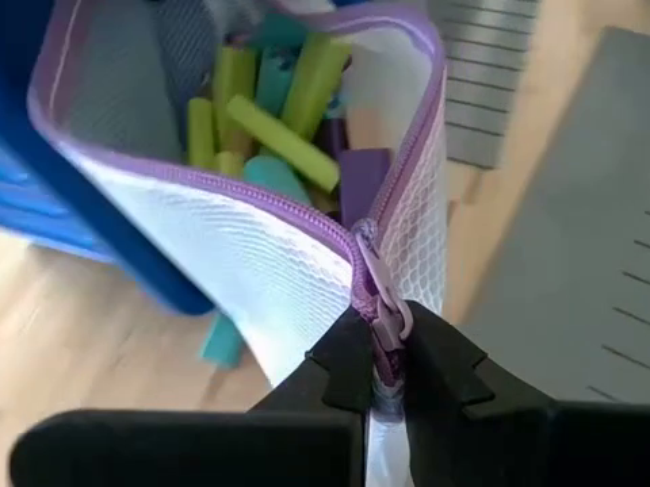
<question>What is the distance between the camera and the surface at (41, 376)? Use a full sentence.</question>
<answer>Relative to the camera, the surface at (41, 376) sits at a depth of 31.4 centimeters.</answer>
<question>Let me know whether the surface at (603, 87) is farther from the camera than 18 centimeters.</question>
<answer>yes</answer>
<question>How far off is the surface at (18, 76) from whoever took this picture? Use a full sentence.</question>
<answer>Along the camera's viewing axis, the surface at (18, 76) is 17.7 centimeters out.</answer>
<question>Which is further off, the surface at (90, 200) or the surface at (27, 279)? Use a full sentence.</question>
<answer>Of the surface at (90, 200) and the surface at (27, 279), the more distant from the viewpoint is the surface at (27, 279).</answer>
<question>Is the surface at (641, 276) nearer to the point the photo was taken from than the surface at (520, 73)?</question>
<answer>yes</answer>
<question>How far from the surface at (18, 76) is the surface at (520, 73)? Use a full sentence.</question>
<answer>In the real scene, the surface at (520, 73) and the surface at (18, 76) are separated by 43.1 centimeters, point to point.</answer>
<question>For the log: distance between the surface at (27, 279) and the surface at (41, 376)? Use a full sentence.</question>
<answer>The vector from the surface at (27, 279) to the surface at (41, 376) has a length of 8.8 centimeters.</answer>
